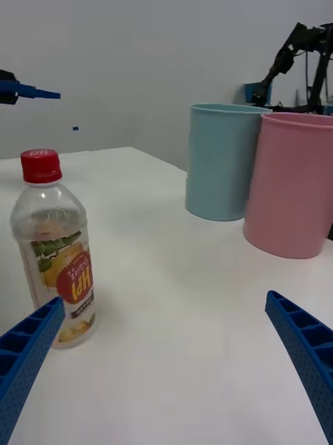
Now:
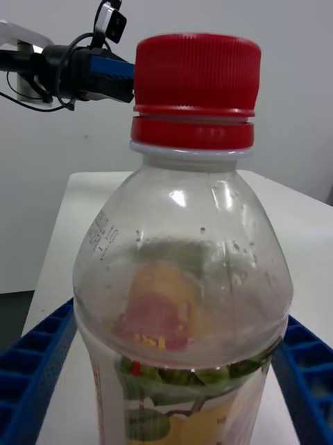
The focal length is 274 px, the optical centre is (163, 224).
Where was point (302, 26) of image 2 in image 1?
[167, 14]
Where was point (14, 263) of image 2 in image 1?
out of view
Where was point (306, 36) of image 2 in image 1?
[171, 23]
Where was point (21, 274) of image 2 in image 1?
out of view
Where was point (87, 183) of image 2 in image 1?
out of view
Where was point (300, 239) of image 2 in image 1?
[159, 200]
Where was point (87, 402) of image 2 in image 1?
[23, 304]
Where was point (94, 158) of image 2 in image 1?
out of view
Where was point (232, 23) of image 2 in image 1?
[104, 7]
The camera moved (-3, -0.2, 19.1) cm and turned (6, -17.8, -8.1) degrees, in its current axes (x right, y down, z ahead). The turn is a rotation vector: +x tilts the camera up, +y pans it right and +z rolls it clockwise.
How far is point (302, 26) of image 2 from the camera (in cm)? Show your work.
Same point in image 1: (167, 14)
Lens distortion: too large to triangulate
Estimated depth ≈ 125.7 cm
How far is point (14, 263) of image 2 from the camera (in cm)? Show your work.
Same point in image 1: out of view, so can't triangulate
Estimated depth ≈ 144.5 cm
